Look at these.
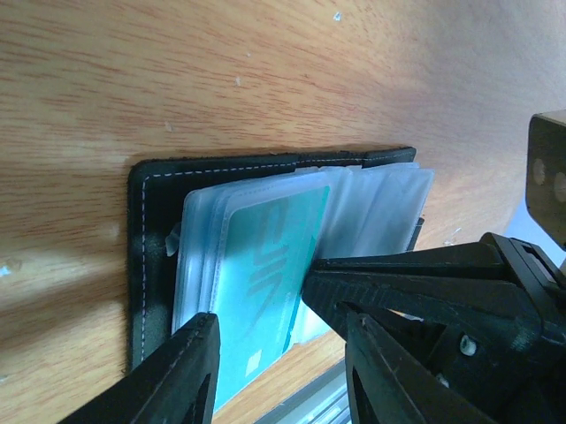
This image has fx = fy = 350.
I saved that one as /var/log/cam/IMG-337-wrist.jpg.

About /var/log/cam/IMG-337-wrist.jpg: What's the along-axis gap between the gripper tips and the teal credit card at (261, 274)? Close to 2.6 centimeters.
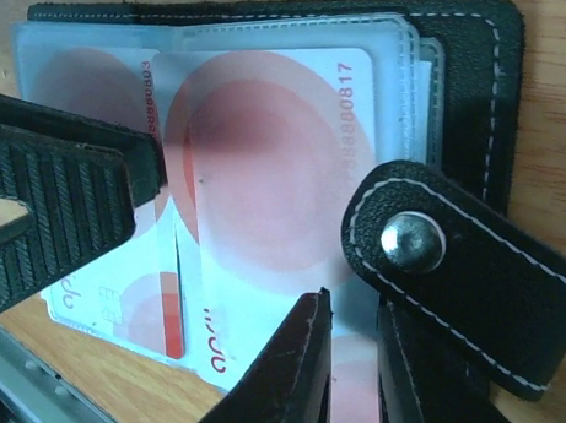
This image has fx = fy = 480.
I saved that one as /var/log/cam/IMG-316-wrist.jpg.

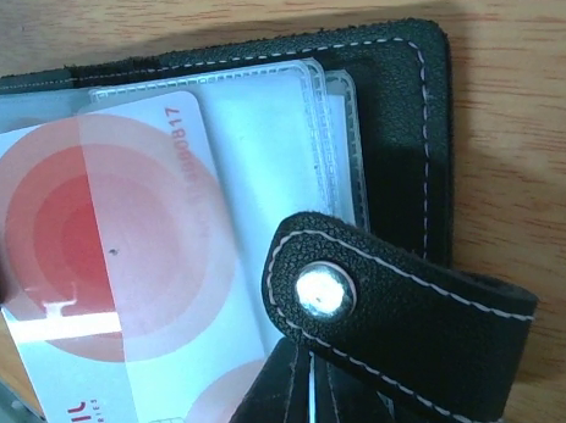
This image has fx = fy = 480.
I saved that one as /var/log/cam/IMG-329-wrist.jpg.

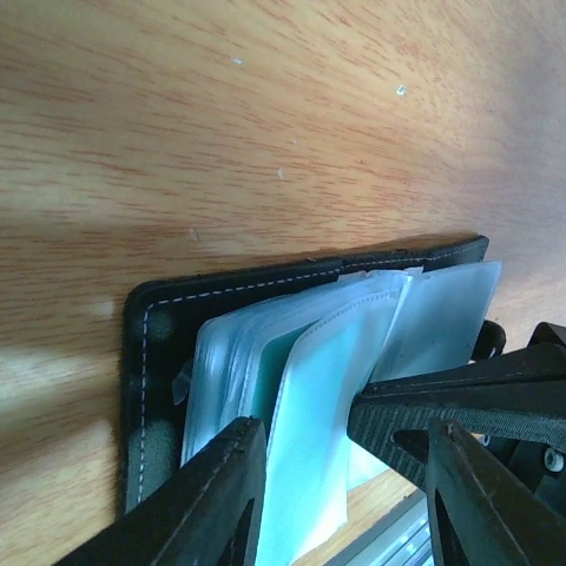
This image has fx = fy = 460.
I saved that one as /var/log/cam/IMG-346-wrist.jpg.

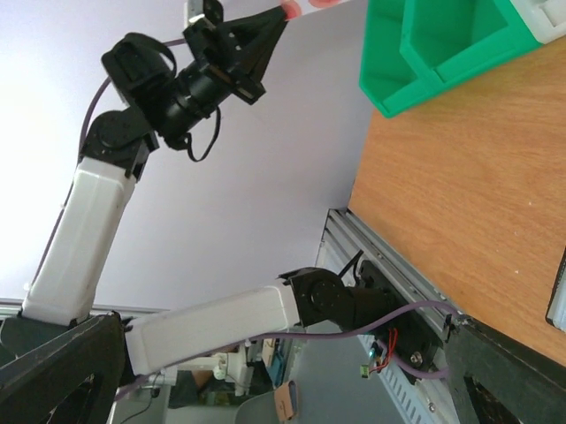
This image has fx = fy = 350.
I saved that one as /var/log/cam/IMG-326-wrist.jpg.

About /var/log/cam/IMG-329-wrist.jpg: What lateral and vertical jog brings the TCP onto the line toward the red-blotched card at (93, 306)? The offset is 4.7 centimeters to the left and 0.5 centimeters up.
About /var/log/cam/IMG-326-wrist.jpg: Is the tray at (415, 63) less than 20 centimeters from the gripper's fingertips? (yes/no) no
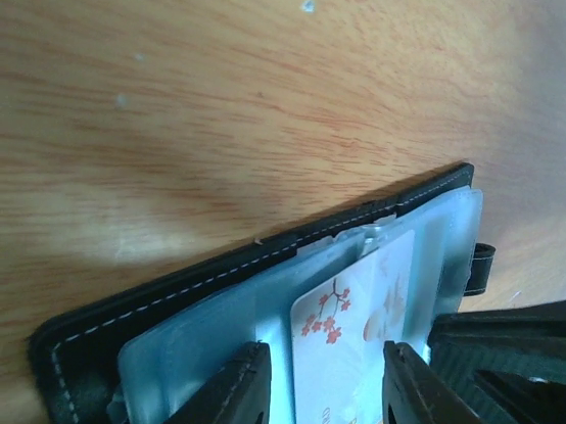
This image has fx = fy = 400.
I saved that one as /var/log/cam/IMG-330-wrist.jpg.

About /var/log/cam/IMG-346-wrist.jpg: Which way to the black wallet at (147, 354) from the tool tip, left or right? left
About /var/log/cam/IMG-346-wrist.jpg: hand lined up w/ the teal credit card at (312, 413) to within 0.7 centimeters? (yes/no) no
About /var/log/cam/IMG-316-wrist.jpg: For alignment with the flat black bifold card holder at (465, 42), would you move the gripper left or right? Right, that's it.
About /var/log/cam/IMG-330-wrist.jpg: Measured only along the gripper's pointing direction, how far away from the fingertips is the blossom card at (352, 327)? 2.5 centimeters or so.
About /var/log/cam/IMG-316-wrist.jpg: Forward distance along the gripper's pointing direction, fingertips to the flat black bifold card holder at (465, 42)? 0.7 centimeters more.
